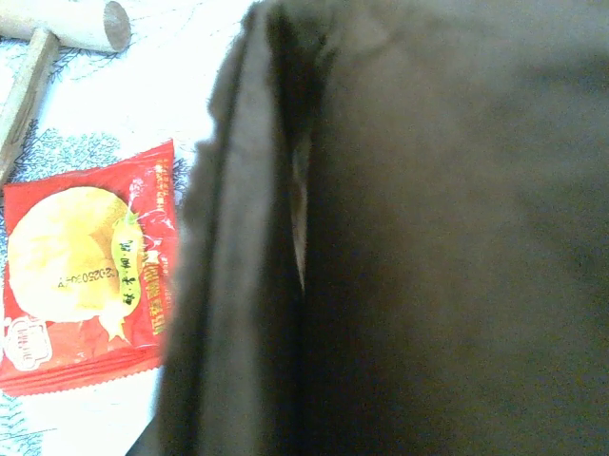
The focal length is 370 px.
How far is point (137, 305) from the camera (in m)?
0.163
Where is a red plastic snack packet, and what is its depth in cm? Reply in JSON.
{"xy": [91, 233], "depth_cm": 16.4}
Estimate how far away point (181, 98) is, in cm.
20.4
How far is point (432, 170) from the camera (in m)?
0.158
